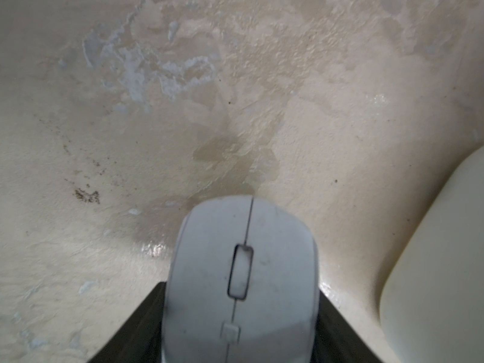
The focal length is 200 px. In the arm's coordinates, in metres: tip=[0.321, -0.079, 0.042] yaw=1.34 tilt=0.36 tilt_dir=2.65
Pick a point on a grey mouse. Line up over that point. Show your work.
Grey mouse: pixel (241, 306)
Going straight down, the gripper lands at: (237, 291)
Offset right in the image: about -0.001 m
Offset up in the image: about 0.013 m (as if seen from straight overhead; perspective puts the point's pixel below the landing spot)
Image right, in the arm's axes = (cos(yaw), sin(yaw)) = (cos(1.34), sin(1.34)) = (0.229, 0.973)
Image up, in the arm's axes = (-sin(yaw), cos(yaw)) = (-0.973, 0.229)
Move = offset right * image right + offset up * image up = -0.001 * (0.229, 0.973) + 0.013 * (-0.973, 0.229) = (-0.013, 0.002) m
Goal = tip + move = (0.321, -0.079) + (-0.013, 0.002) = (0.308, -0.077) m
Length of the move = sqrt((-0.013)^2 + 0.002^2) = 0.013 m
Lined up before moving (within 0.02 m)? 0.013 < 0.02, so yes
